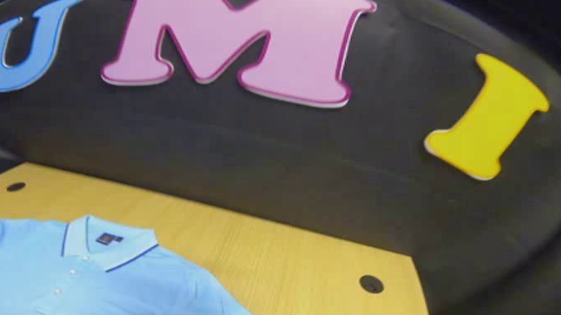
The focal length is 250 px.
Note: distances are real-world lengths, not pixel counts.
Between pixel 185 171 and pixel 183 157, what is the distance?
0.036 meters

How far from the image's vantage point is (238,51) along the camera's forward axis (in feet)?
1.073

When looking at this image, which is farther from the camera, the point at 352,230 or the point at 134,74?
the point at 352,230

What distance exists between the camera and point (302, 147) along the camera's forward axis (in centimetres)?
41.5

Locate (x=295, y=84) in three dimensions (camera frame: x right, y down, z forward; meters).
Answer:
(0.028, -0.125, 0.353)

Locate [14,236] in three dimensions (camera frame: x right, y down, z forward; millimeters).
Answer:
(-430, 99, 209)

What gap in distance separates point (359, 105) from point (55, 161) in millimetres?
679

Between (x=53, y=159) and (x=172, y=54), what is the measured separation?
1.461ft

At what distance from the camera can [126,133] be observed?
0.412m

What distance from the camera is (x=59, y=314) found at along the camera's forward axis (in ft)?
0.477

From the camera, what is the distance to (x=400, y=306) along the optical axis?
15.04 inches

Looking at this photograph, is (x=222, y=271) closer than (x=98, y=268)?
No

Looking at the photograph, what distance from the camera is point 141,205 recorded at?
1.413 feet

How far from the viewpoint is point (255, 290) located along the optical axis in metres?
0.323

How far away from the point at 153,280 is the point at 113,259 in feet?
0.241

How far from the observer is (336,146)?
407 millimetres

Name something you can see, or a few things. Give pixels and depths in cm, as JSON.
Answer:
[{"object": "desk", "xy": [289, 263], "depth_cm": 41.1}]
